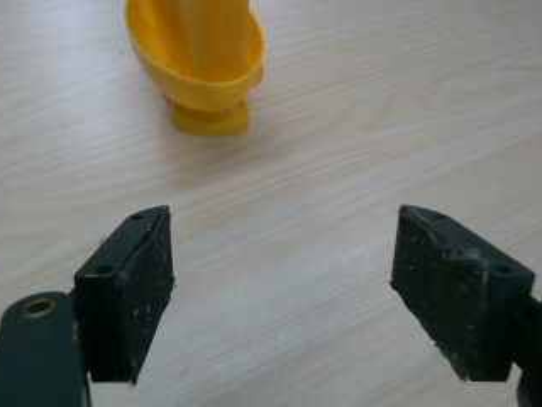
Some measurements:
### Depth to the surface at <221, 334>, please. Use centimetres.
16.4 cm

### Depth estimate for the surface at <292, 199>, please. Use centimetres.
21.6 cm

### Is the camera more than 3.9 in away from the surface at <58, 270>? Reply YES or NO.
YES

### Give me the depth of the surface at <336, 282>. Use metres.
0.187 m

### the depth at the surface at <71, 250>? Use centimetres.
17.9 cm

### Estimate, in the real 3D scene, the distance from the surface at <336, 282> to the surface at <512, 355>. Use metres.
0.116 m

